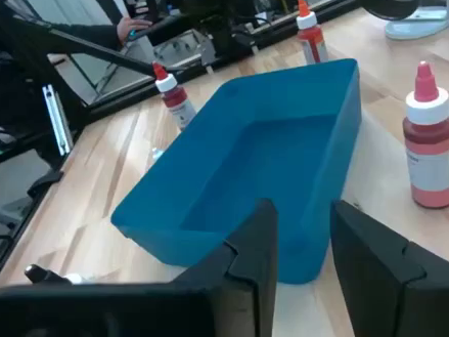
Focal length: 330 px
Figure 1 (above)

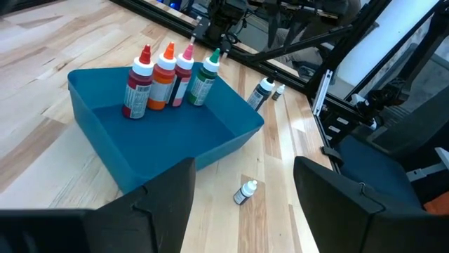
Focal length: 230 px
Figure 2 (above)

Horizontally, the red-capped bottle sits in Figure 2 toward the left.
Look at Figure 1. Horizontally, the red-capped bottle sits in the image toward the right.
